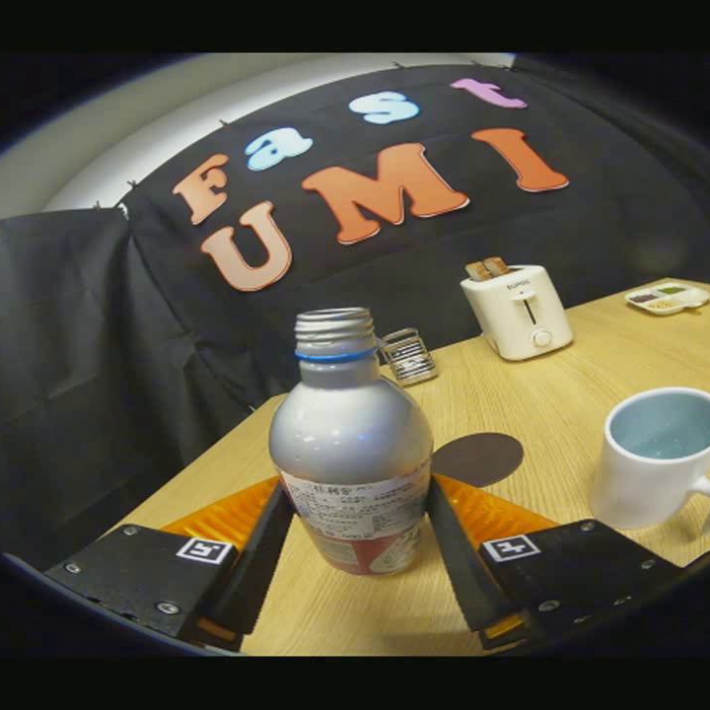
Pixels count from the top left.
**Question:** Scanning the photo from its left edge to its right, does the centre come before or after the white toaster?
**Answer:** Before

**Question:** Turn the image upside down: which of the silver bottle seen at <351, 444> or the white toaster would now appear higher?
**Answer:** The silver bottle

**Question:** If this shot were displayed mirrored, like a selfie preview, is the silver bottle seen at <351, 444> on the left or right of the white toaster?
**Answer:** Right

**Question:** Would it be accurate to say the silver bottle seen at <351, 444> is farther from the camera than the white toaster?
**Answer:** No

